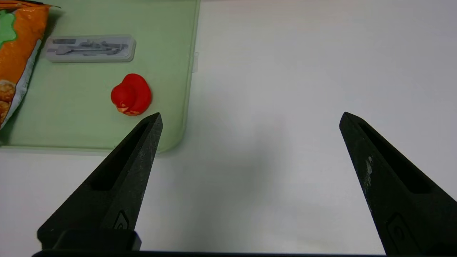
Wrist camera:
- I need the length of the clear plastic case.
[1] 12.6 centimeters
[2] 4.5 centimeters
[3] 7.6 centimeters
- 1
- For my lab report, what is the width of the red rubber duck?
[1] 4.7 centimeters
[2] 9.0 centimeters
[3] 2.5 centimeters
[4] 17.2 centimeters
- 1
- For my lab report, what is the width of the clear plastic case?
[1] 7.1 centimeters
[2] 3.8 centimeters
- 2
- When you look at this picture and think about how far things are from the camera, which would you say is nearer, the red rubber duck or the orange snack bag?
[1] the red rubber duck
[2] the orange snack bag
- 1
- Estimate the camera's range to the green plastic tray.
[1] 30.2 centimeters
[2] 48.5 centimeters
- 1
